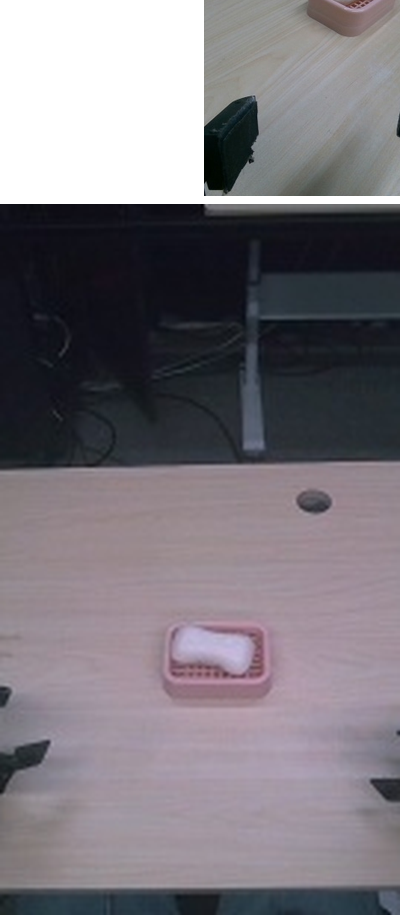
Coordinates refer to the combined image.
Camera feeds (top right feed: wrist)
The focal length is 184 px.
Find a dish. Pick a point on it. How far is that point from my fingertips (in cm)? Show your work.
Where the fingertips would meet: at (327, 106), depth ≈ 11.4 cm
Dish: at (353, 13), depth ≈ 21.1 cm
Ahead = object depth - fingertip depth = 21.1 - 11.4 = 9.7 cm
Right of the fingertips ≈ 3.8 cm
Down from the fingertips ≈ -10.1 cm
Distance = sqrt(ahead^2 + right^2 + down^2) = sqrt(9.7^2 + 3.8^2 + (-10.1)^2) = 14.5 cm
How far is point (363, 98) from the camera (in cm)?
18.5
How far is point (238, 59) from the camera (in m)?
0.20
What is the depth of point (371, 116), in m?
0.17
